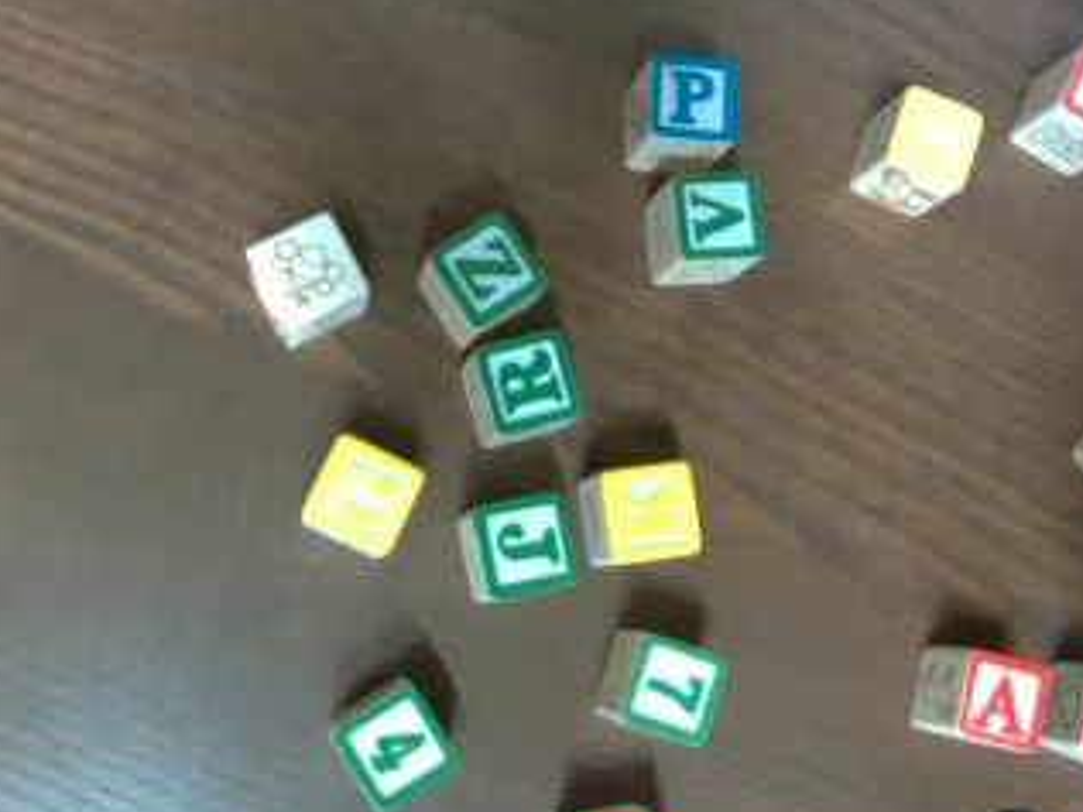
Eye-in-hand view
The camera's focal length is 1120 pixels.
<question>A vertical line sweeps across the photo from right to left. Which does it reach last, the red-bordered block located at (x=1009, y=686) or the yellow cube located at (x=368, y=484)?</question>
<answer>The yellow cube</answer>
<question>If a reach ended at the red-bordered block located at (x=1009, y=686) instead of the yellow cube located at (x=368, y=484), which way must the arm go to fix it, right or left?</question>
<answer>Left</answer>
